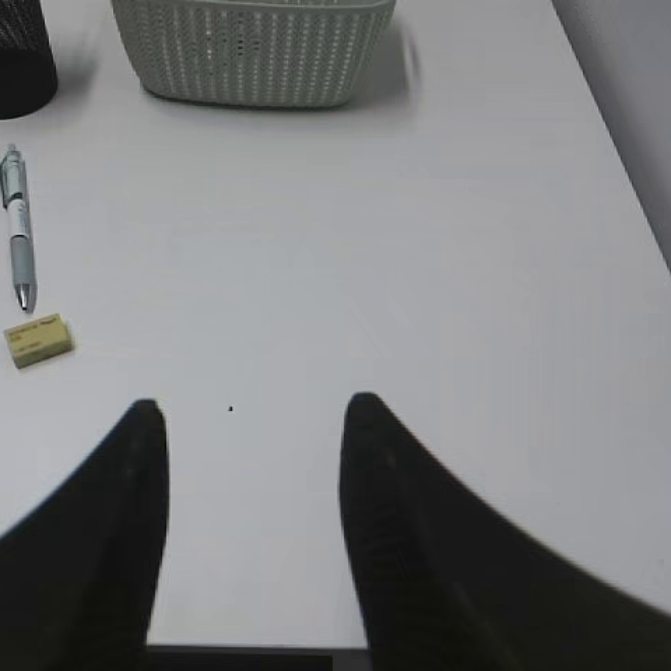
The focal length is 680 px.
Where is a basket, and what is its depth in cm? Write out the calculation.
Location: (225, 52)
Endpoints: (127, 53), (371, 53)
Size in pixels = 371 - 127 = 244 px
Actual size ≈ 17.1 cm
Distance from the camera = focal length × actual size / size in pixels = 680 × 17.1 / 244 = 47.7 cm
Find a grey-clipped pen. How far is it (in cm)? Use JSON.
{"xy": [14, 189], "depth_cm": 45.2}
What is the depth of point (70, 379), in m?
0.375
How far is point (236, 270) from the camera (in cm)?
42.4
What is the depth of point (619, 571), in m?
0.331
